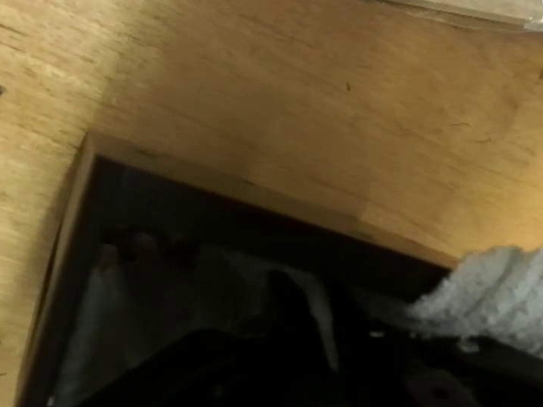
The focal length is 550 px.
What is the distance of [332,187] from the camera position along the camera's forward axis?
26.4 centimetres

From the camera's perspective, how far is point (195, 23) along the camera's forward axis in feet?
0.76

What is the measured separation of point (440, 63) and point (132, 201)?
201 mm

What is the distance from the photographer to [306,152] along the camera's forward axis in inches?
10.11

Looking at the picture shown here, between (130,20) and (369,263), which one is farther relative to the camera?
(130,20)

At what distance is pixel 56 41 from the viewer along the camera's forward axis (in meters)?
0.21

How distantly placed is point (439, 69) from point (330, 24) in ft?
0.19

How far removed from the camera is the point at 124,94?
0.23 metres

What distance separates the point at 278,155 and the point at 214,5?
0.07m

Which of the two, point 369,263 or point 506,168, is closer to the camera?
point 369,263

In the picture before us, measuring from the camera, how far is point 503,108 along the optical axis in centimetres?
28.5

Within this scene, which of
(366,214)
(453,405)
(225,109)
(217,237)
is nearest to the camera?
(453,405)

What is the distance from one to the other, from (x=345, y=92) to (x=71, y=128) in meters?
0.12

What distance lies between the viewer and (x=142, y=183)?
11.0 cm

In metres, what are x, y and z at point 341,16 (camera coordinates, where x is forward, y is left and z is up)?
(0.251, -0.030, 0.081)

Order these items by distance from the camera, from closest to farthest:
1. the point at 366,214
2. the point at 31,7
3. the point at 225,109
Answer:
the point at 31,7, the point at 225,109, the point at 366,214

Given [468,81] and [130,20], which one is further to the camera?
[468,81]

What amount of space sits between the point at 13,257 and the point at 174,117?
3.58 inches

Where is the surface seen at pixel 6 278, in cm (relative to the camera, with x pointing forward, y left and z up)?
(22.3, 11.2, -3.2)

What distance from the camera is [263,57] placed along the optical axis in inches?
9.56

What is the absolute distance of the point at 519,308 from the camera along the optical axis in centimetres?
13.2

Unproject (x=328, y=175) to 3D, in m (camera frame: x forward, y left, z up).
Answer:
(0.262, -0.026, 0.013)

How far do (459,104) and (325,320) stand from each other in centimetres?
16.6
